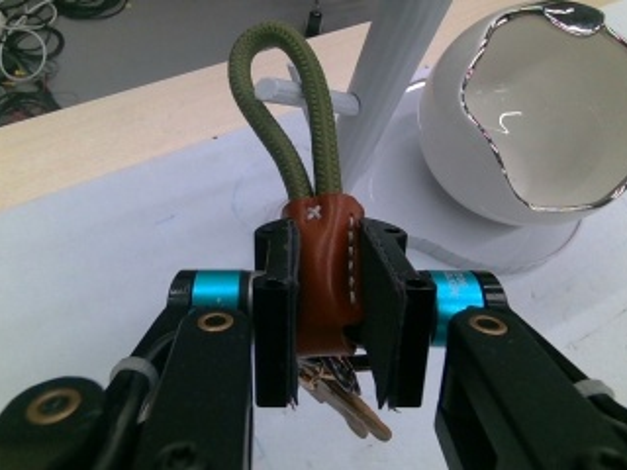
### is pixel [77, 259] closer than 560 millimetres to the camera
Yes.

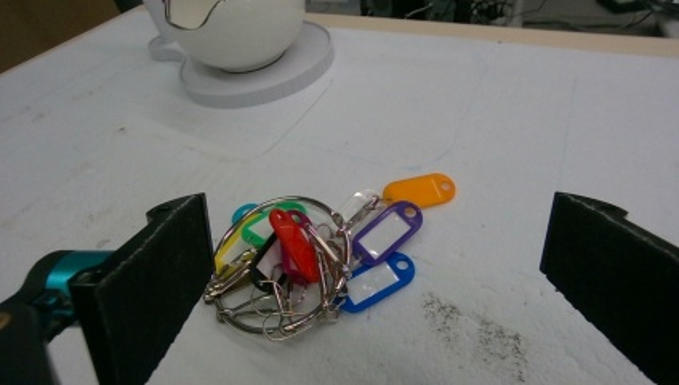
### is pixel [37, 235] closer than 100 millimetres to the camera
No.

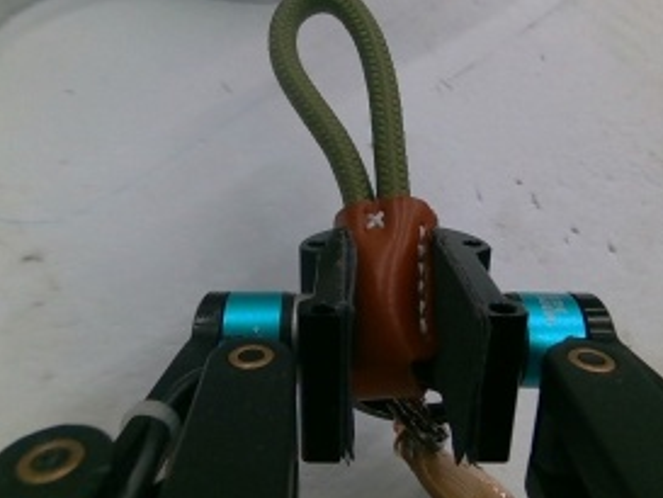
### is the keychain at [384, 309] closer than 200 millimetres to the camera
Yes.

